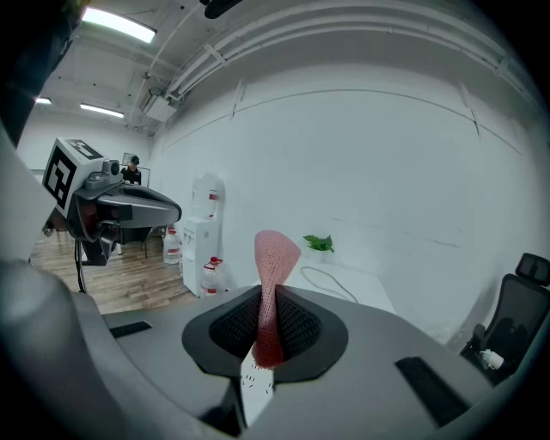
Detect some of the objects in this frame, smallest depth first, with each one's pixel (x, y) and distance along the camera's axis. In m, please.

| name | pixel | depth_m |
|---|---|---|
| green potted plant | [320, 247] | 0.804 |
| clear plastic water jug | [210, 284] | 1.118 |
| white water dispenser | [200, 236] | 1.194 |
| clear plastic water jug | [206, 189] | 1.206 |
| clear plastic water jug | [172, 248] | 1.687 |

